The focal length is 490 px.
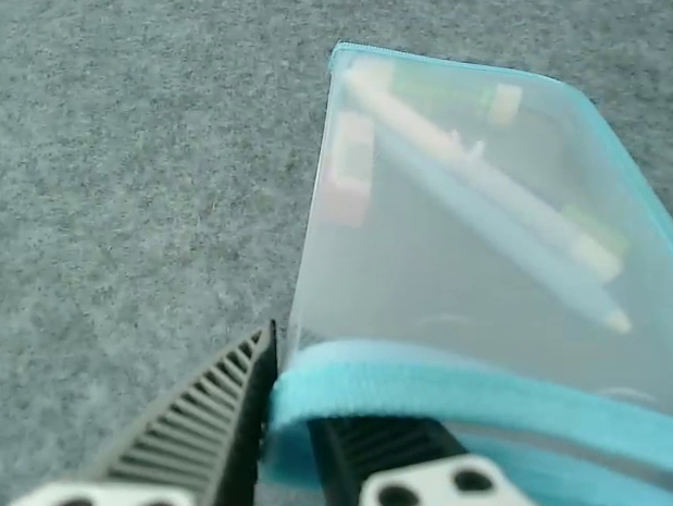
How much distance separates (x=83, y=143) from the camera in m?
0.27

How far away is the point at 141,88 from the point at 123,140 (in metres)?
0.04

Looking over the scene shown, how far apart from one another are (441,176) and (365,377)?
0.457ft

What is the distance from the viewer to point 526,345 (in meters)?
0.17

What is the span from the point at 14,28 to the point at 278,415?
0.35m

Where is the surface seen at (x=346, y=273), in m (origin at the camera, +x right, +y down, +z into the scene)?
(0.004, 0.007, 0.177)

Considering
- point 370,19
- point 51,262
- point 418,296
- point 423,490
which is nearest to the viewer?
point 423,490

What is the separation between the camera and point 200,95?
11.15 inches

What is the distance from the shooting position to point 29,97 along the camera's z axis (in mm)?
286

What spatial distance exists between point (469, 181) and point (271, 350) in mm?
133

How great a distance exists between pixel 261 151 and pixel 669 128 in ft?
0.78

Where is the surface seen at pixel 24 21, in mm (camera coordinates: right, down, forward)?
(-200, -149, 315)

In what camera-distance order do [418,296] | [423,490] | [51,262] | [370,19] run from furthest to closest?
[370,19] > [51,262] > [418,296] > [423,490]

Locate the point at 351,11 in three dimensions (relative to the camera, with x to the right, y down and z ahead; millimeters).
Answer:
(10, -158, 324)

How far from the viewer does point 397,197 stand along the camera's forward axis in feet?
0.64

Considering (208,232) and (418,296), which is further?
(208,232)

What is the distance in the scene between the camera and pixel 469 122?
8.56 inches

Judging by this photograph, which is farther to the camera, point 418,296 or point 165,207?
point 165,207

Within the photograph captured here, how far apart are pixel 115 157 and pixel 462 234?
7.53 inches

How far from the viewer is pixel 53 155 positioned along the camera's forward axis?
0.27 m

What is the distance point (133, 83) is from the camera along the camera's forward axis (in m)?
0.29

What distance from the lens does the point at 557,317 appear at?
0.573 ft
